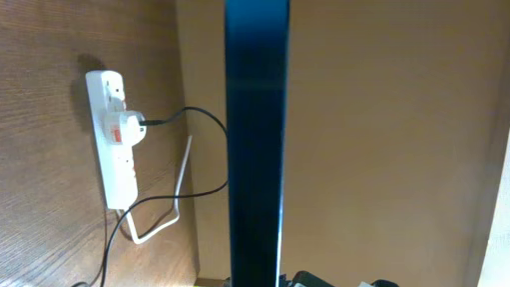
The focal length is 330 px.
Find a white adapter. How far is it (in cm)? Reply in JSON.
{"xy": [118, 130], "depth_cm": 44.8}
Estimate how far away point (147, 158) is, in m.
0.641
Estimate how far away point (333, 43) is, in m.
0.773
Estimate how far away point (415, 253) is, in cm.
90.5
